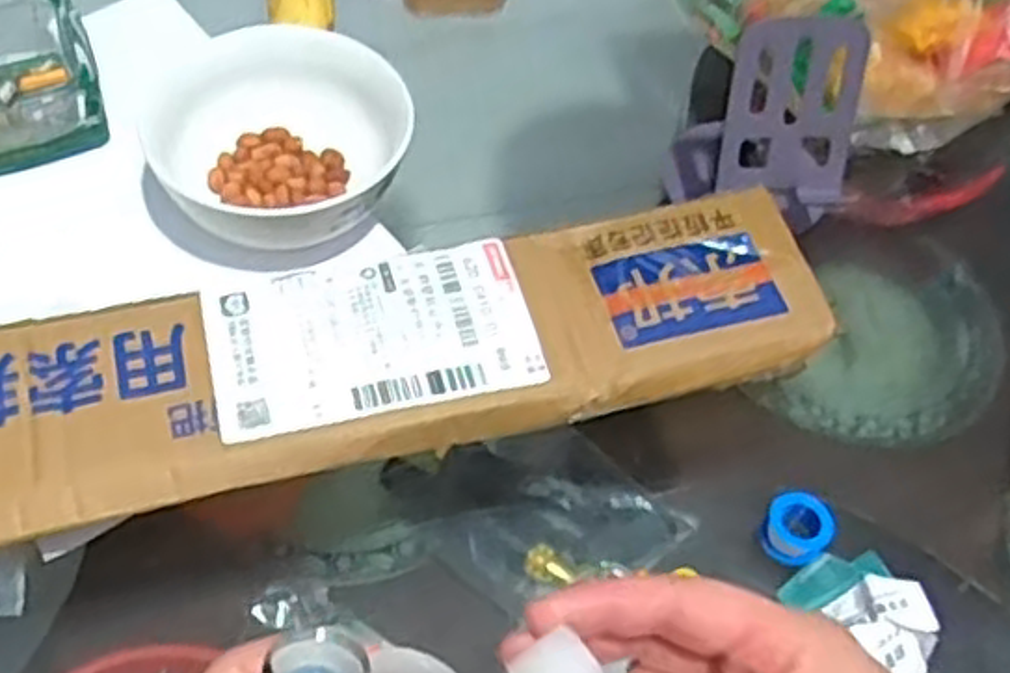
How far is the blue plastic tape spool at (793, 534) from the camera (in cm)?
42.9
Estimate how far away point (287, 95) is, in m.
0.493
